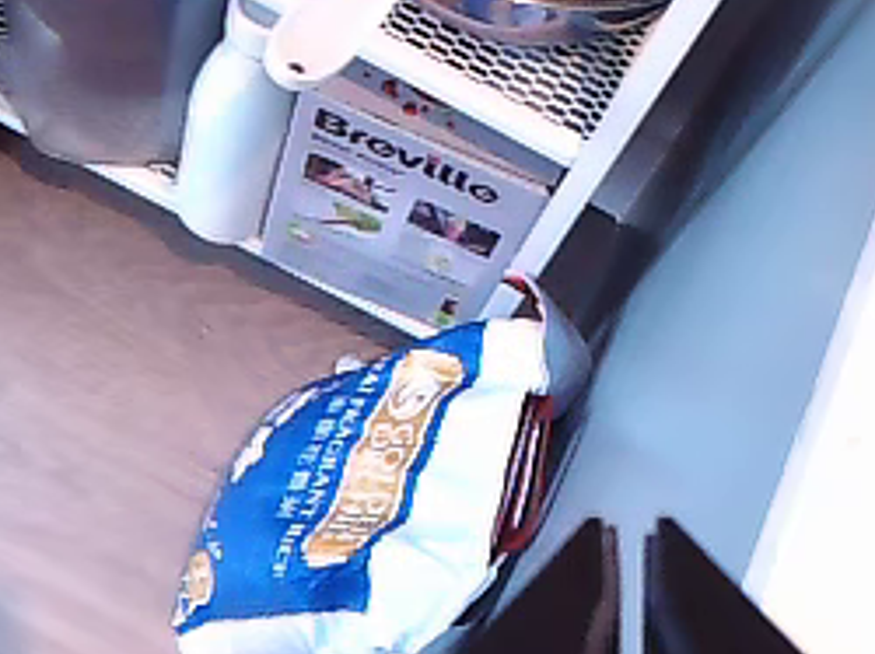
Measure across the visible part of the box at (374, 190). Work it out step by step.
Physical size ≈ 16.0 cm
Edges: (289, 147), (508, 257)
Size in pixels = √((508 - 289)² + (257 - 147)²) = 245 px
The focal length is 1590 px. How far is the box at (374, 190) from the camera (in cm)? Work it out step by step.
Distance = focal length · physical size / size in pixels = 1590 · 16.0 / 245 = 103.8 cm
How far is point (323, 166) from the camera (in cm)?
104.1
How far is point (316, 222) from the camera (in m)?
1.109
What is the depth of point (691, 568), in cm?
12.0
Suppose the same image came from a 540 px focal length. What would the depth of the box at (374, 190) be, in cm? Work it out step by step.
Distance = focal length · physical size / size in pixels = 540 · 16.0 / 245 = 35.3 cm
